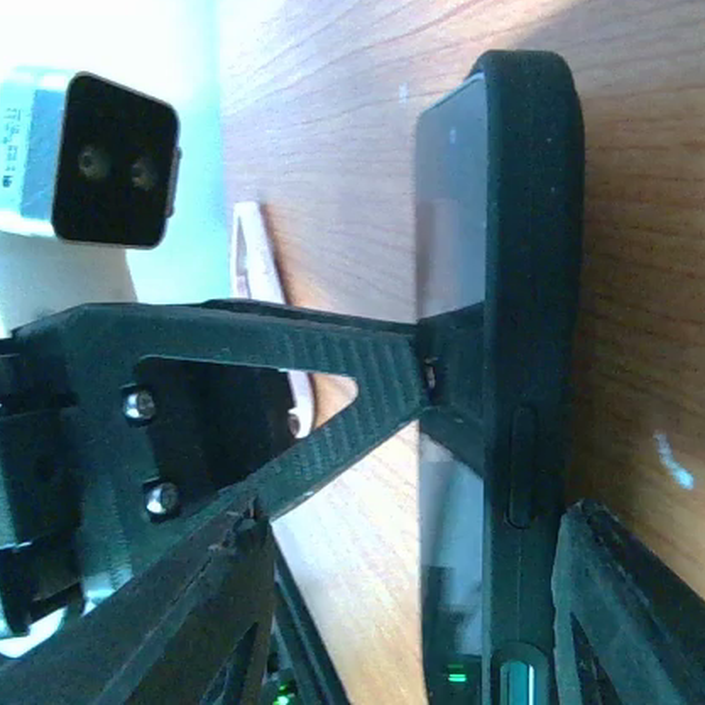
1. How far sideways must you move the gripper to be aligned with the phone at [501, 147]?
Right by 0.010 meters
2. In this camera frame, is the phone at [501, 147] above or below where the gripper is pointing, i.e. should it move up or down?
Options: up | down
up
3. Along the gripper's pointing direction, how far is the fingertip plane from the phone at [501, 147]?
0.017 meters
